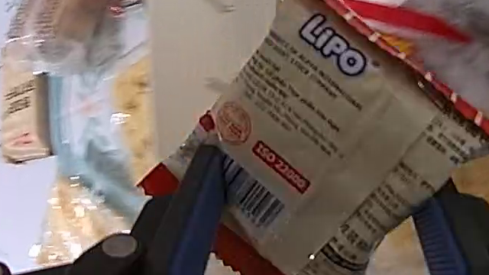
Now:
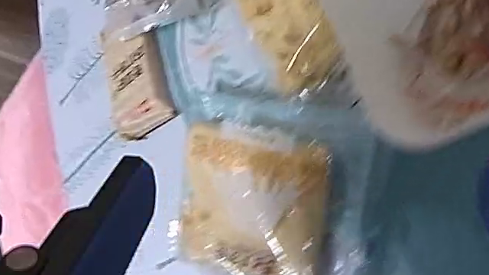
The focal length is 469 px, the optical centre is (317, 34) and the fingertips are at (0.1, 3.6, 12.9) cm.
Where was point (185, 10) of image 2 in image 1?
[73, 67]
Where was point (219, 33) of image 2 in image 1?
[100, 95]
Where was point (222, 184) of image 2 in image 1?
[71, 242]
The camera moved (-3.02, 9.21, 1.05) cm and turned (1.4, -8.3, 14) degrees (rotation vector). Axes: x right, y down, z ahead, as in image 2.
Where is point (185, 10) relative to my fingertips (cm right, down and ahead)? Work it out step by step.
In image 1: (73, 67)
Lens distortion: too large to triangulate
Depth by eye ≈ 33.4 cm
Right of the camera ≈ -9.7 cm
Down from the camera ≈ -1.8 cm
From the fingertips = (right, down, depth) - fingertips = (-9.7, -1.8, 33.4) - (0.1, 3.6, 12.9) = (-9.8, -5.4, 20.5) cm
If I closed now, would that point be between the fingertips? no
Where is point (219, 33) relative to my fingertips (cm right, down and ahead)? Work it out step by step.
In image 1: (100, 95)
Lens distortion: too large to triangulate
Depth by eye ≈ 34.6 cm
Right of the camera = (x - centre x) × depth / focal length = (219 - 317) × 34.6 / 469 = -7.2 cm
Down from the camera = (y - centre y) × depth / focal length = (33 - 34) × 34.6 / 469 = -0.1 cm
From the fingertips = (right, down, depth) - fingertips = (-7.2, -0.1, 34.6) - (0.1, 3.6, 12.9) = (-7.3, -3.7, 21.7) cm
If I closed now, would that point be between the fingertips? no
